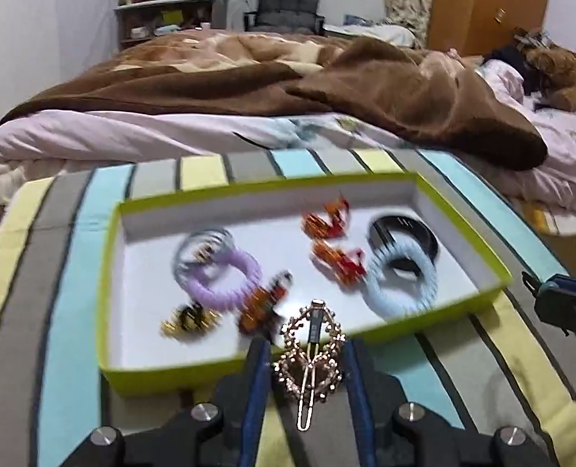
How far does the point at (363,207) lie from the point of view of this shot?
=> about 31.6 centimeters
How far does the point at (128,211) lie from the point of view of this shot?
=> about 25.4 centimeters
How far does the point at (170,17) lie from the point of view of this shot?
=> about 201.1 centimeters
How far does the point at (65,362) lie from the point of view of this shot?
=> about 17.3 centimeters
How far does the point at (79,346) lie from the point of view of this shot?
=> about 18.3 centimeters
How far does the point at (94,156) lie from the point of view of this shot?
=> about 49.8 centimeters
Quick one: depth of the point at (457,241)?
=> about 27.2 centimeters
